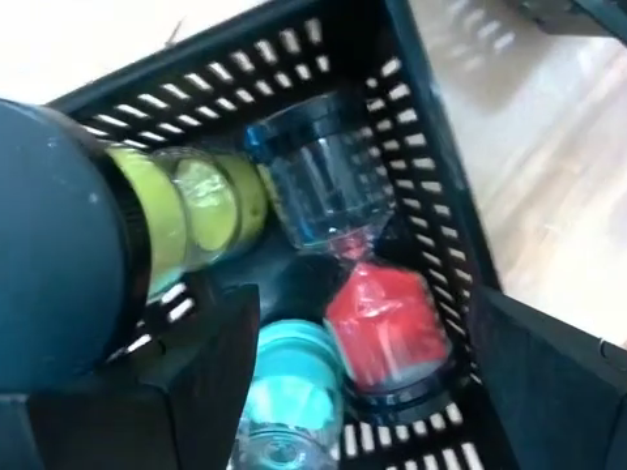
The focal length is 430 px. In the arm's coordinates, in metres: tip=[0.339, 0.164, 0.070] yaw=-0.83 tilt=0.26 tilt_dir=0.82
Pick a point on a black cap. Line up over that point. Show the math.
Black cap: at (28, 250)
Going straight down, the gripper lands at: (360, 297)
Error right in the image ≈ -0.055 m
Error up in the image ≈ 0.022 m
Image right, in the arm's axes = (cos(yaw), sin(yaw)) = (cos(-0.83), sin(-0.83)) = (0.675, -0.738)
Image up, in the arm's axes = (-sin(yaw), cos(yaw)) = (0.738, 0.675)
Move = error right · image right + error up · image up = -0.055 · (0.675, -0.738) + 0.022 · (0.738, 0.675) = (-0.021, 0.055) m
New position = tip + move = (0.339, 0.164) + (-0.021, 0.055) = (0.318, 0.219) m
Distance to move = √((-0.021)² + 0.055²) = 0.059 m
Lined up before moving (within 0.02 m)? 0.059 ≥ 0.02, so no
